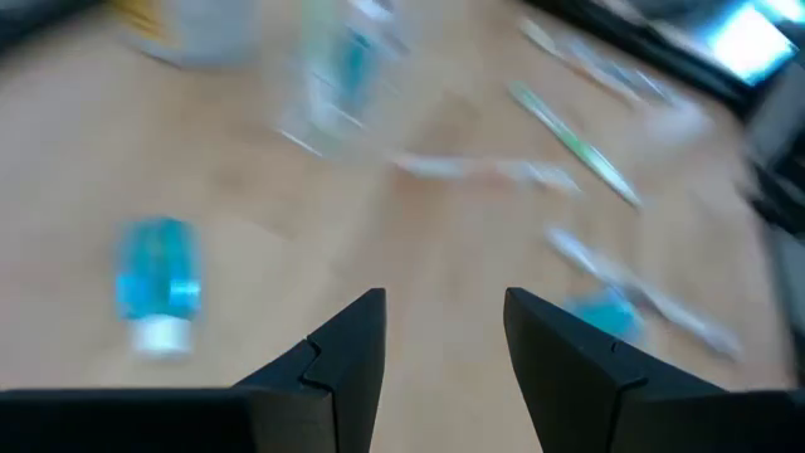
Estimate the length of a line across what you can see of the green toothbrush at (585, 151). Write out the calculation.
True size: about 20.0 cm
Edge pixels: (510, 84), (641, 202)
Size in pixels = sqrt((641 - 510)^2 + (202 - 84)^2) = 176 px
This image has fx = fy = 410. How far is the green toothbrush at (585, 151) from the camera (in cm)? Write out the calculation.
Depth = focal length * true size / size in pixels = 410 * 20.0 / 176 = 46.6 cm
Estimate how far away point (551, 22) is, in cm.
59.9
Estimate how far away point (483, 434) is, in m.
0.271
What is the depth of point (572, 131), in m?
0.475
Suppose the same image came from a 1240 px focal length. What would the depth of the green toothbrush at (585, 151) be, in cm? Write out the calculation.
Depth = focal length * true size / size in pixels = 1240 * 20.0 / 176 = 140.9 cm
